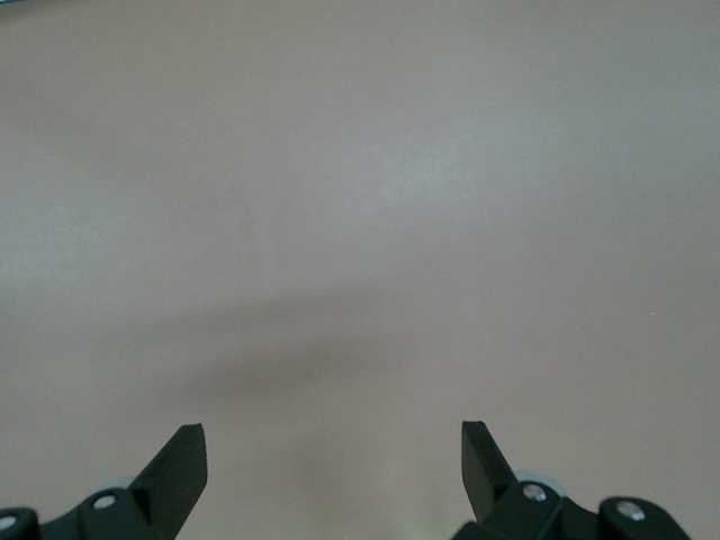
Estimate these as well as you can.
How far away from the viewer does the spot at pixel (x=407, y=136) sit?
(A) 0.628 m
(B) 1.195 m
A

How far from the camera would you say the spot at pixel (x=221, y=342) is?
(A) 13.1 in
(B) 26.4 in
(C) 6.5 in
B

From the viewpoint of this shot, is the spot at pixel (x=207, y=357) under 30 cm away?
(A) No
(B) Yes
A

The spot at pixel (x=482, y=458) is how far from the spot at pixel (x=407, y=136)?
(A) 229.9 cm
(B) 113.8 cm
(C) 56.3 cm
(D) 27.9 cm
C

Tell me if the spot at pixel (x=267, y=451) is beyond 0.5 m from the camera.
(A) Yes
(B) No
A

